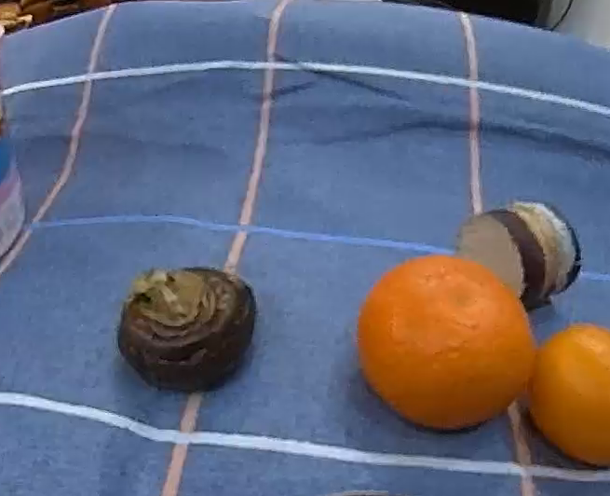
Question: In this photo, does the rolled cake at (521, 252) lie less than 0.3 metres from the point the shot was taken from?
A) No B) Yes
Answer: B

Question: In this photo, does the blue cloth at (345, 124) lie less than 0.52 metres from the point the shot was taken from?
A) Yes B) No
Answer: A

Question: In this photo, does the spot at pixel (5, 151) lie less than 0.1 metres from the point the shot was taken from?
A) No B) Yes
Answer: A

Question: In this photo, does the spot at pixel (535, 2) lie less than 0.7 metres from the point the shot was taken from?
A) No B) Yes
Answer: A

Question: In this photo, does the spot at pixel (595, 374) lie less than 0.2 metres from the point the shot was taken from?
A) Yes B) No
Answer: A

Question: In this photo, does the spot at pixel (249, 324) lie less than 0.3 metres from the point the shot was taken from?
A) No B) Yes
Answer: B

